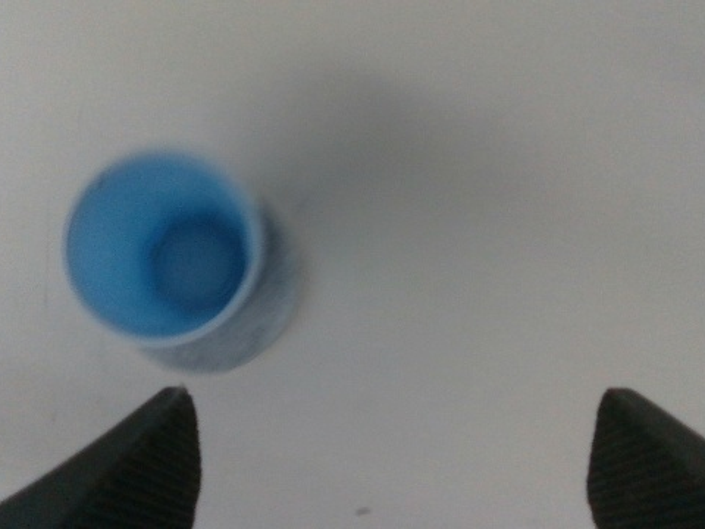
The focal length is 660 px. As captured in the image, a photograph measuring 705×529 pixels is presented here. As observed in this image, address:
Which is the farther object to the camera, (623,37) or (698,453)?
(623,37)

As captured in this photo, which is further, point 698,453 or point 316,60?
point 316,60

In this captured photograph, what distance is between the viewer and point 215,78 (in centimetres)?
33.8

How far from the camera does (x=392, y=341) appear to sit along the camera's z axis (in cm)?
32.8

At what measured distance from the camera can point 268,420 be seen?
1.048ft

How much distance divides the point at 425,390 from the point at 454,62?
16.8 centimetres

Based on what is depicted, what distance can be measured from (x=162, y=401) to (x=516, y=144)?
0.904 feet

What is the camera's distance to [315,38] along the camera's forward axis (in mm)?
342

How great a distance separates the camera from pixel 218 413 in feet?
1.046

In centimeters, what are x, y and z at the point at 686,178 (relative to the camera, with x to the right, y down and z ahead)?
(17.4, -4.5, 35.0)

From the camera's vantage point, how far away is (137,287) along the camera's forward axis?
295 mm

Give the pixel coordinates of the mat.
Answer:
(238, 341)

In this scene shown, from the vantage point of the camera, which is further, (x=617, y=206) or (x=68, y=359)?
(x=617, y=206)

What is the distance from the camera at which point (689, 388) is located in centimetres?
33.7

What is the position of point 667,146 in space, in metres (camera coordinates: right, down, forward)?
(0.165, -0.062, 0.350)

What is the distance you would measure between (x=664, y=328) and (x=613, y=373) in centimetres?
3.6

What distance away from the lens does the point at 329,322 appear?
12.88 inches

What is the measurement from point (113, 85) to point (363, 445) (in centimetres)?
21.7
